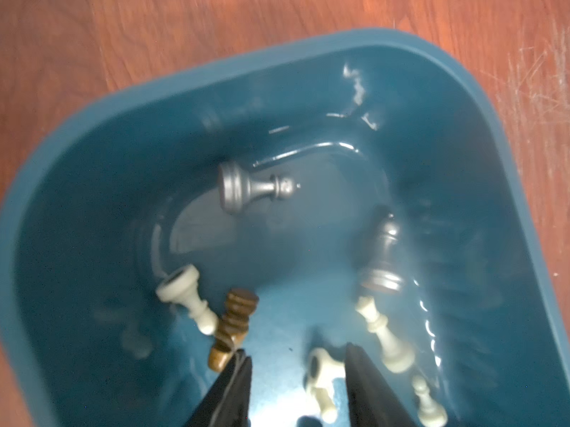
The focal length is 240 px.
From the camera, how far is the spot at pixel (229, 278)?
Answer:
5.3 inches.
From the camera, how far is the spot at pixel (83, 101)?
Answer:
5.4 inches.
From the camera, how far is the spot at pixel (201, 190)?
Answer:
5.2 inches.
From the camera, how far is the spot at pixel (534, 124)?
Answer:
6.4 inches.
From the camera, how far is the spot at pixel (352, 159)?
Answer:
5.6 inches.
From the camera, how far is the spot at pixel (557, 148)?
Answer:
6.4 inches.
